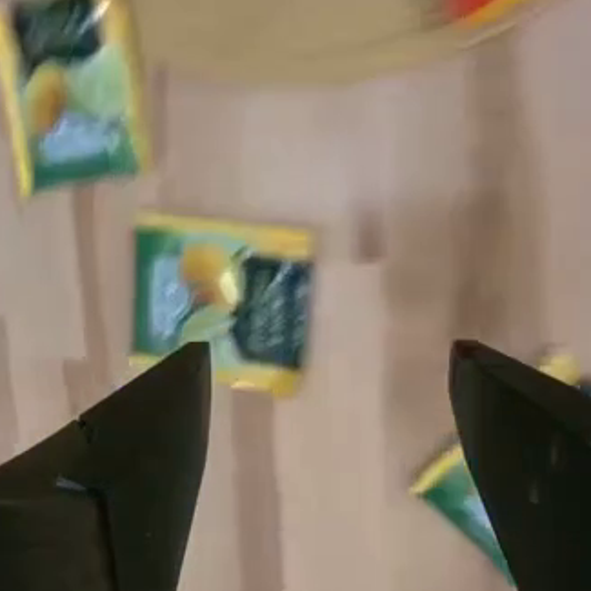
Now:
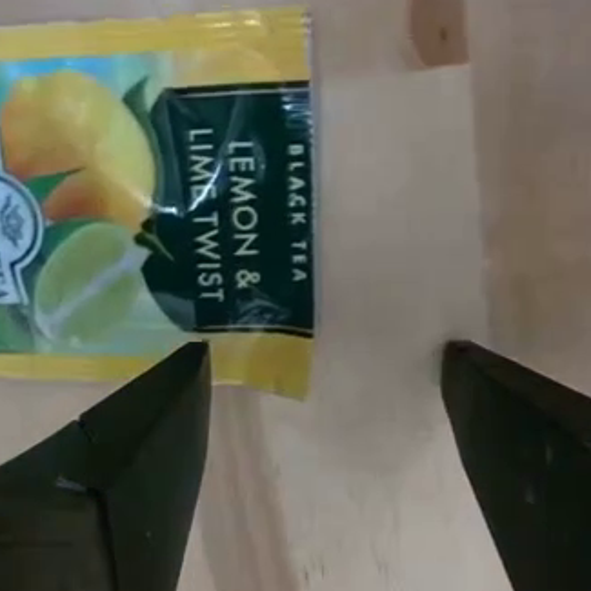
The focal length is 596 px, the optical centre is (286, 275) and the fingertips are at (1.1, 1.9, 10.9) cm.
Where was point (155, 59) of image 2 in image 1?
[249, 242]
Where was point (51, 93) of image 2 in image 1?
[203, 249]
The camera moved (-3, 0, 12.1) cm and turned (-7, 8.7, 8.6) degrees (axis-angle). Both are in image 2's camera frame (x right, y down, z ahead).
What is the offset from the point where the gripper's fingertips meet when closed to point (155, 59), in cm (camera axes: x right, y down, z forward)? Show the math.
Match in image 1: (249, 242)
Lens distortion: small
Without the rotation = (249, 242) rotated by (7, -8.7, -8.6) degrees = (145, 180)
Shift in y = 180 - 59 = 121 px
Pixels from centre = 180 - 275 = -95 px
Depth = (focal length × move down - pixels from centre × move ahead) / shift = (596 × 0 - (-95) × 12.1) / 121 = (0 - (-1149.5)) / 121 = 1149.5 / 121 = 9.5 cm
Right of the camera = (x - centre x) × depth / focal length = (155 - 286) × 9.5 / 596 = -2.1 cm
Down from the camera = (y - centre y) × depth / focal length = (59 - 275) × 9.5 / 596 = -3.4 cm
Offset = (right, down, depth) - fingertips = (-2.1, -3.4, 9.5) - (1.1, 1.9, 10.9) = (-3.2, -5.3, -1.4) cm
Between the fingers? no
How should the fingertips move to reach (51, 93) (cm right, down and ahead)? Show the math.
Match in image 1: (203, 249)
Lens distortion: small
Without the rotation = (203, 249) rotated by (7, -8.7, -8.6) degrees = (98, 194)
Shift in y = 194 - 93 = 101 px
Pixels from centre = 194 - 275 = -81 px
Depth = (focal length × move down - pixels from centre × move ahead) / shift = (596 × 0 - (-81) × 12.1) / 101 = (0 - (-980.1)) / 101 = 980.1 / 101 = 9.7 cm
Right of the camera = (x - centre x) × depth / focal length = (51 - 286) × 9.7 / 596 = -3.8 cm
Down from the camera = (y - centre y) × depth / focal length = (93 - 275) × 9.7 / 596 = -3.0 cm
Offset = (right, down, depth) - fingertips = (-3.8, -3.0, 9.7) - (1.1, 1.9, 10.9) = (-4.9, -4.9, -1.2) cm
Between the fingers? no
